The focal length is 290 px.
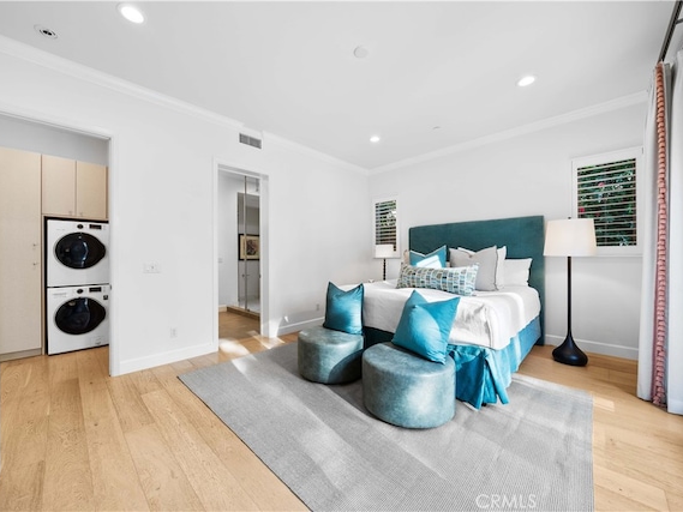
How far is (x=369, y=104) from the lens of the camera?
3.07m

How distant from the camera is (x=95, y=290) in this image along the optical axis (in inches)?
132

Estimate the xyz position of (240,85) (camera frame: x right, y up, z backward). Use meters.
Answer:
(-0.96, 1.62, -2.67)

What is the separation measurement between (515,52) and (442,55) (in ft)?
1.82

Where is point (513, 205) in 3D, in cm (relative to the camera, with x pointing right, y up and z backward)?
(222, 65, -379)

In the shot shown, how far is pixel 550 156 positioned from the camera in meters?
3.51

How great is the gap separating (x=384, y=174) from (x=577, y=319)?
3423mm

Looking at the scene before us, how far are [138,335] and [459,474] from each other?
2865 mm

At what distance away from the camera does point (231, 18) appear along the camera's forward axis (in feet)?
6.27

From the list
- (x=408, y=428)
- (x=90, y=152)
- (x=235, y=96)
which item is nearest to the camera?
(x=408, y=428)

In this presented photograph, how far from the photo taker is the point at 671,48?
229 centimetres

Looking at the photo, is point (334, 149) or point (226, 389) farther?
point (334, 149)

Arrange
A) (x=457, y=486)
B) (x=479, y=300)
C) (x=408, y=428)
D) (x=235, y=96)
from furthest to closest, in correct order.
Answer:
(x=235, y=96) → (x=479, y=300) → (x=408, y=428) → (x=457, y=486)

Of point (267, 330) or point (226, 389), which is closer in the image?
point (226, 389)

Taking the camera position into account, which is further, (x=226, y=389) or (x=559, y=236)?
(x=559, y=236)

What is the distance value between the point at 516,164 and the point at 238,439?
4.20 metres

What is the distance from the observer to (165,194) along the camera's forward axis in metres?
2.86

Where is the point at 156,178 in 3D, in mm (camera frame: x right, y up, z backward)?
(-1868, 786, -2801)

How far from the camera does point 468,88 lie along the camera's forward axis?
2.77 metres

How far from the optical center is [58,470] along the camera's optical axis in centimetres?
145

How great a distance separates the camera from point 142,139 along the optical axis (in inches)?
107

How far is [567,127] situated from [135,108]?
4.65m

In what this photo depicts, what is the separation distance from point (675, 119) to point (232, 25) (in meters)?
3.10
